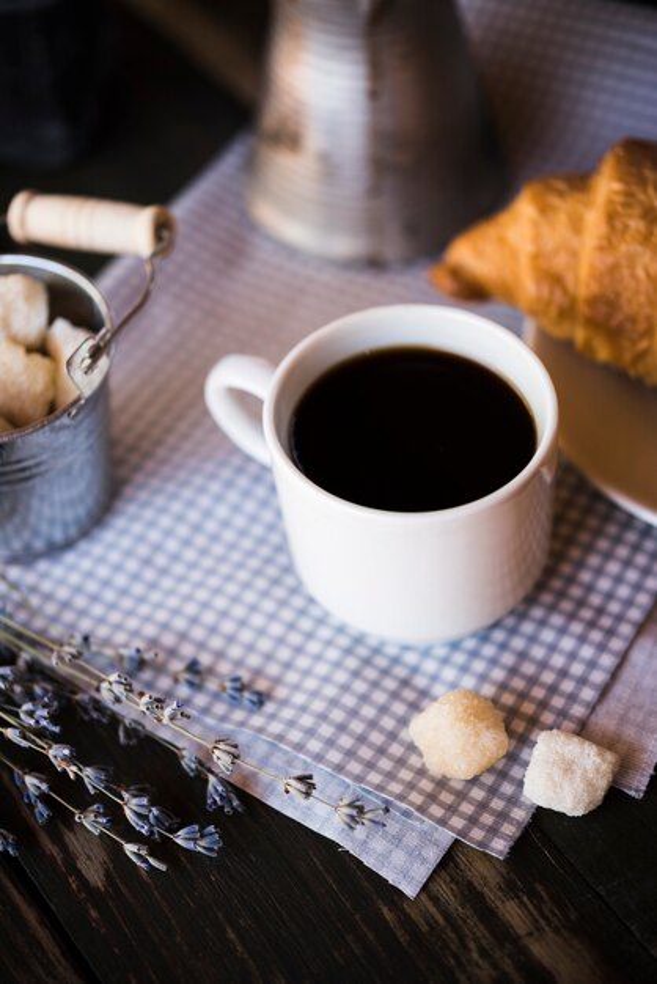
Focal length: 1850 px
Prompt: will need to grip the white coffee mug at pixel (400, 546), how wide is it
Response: Around 8.7 centimeters.

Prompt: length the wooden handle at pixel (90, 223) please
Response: Around 5.1 centimeters.

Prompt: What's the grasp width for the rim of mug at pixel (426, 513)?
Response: Around 7.7 centimeters.

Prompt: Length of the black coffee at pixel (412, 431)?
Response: Around 6.9 centimeters.

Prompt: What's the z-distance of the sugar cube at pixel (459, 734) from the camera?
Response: Around 49.9 centimeters.

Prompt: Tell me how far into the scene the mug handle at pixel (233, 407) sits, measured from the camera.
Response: Around 54.5 centimeters.

